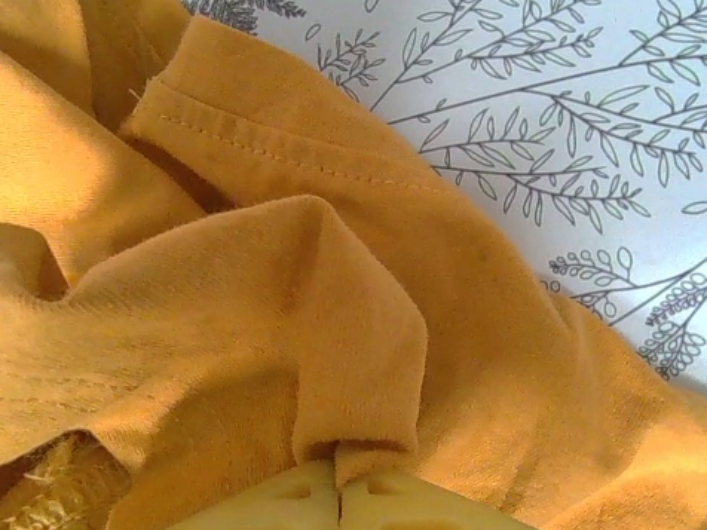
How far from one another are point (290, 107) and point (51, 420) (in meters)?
0.08

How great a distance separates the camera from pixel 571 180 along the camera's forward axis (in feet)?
0.43

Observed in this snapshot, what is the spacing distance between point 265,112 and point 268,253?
0.161 feet

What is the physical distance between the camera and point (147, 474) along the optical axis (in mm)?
99

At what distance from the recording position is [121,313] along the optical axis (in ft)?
0.28

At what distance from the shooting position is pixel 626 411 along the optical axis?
0.397 feet

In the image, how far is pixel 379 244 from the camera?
0.13m

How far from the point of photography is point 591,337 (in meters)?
0.12

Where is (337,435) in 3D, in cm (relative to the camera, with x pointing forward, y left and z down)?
(8.7, 0.2, 2.6)

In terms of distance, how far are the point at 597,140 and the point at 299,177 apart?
0.217 feet

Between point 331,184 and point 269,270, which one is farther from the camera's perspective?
point 331,184

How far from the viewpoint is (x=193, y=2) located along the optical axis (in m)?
0.16

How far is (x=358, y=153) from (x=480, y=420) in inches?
2.51

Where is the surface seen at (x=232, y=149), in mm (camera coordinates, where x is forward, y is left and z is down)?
(130, 27, -26)

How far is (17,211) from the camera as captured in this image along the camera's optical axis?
0.12 m

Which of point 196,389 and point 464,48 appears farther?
point 464,48

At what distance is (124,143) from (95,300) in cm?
5.7

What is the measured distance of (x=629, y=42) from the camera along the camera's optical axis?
12.6 centimetres

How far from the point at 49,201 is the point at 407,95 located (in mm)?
86

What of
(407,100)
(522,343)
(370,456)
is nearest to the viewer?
(370,456)

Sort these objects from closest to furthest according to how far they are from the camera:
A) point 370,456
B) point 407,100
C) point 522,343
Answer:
point 370,456 < point 522,343 < point 407,100

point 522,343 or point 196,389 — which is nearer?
point 196,389

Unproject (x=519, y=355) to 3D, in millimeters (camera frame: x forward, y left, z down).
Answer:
(122, -34, 19)
